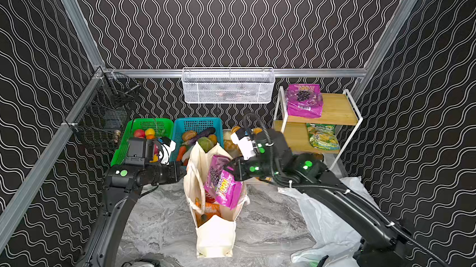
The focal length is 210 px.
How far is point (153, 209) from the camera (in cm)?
94.4
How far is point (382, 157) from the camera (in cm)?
86.1
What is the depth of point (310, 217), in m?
0.906
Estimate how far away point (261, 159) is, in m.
0.509
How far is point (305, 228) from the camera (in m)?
0.886
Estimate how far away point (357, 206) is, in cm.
43.0
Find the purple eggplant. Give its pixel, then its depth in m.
(210, 130), 1.160 m
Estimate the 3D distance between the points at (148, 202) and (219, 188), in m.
0.465
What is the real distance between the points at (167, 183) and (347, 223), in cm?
47.4
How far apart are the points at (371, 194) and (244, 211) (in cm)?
56.6
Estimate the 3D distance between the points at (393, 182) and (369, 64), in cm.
51.3
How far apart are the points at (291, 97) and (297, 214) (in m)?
0.509
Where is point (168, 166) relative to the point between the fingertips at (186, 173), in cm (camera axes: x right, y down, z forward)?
-4.1, -2.7, -9.0
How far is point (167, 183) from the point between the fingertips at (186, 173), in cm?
10.3
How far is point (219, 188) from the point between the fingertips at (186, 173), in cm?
13.4
